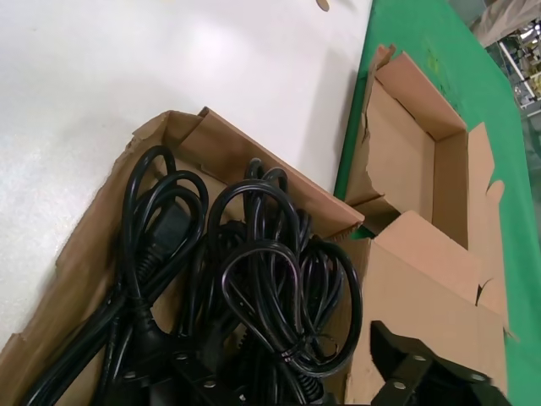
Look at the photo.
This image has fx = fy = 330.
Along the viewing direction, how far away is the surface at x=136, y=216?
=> 21.8cm.
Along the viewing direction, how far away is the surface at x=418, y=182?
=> 48.6cm.
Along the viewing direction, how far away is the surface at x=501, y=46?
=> 392.5cm.
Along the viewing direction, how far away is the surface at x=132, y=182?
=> 20.3cm.
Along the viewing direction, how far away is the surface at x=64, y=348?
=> 18.0cm.
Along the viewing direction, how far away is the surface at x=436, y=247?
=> 34.6cm.
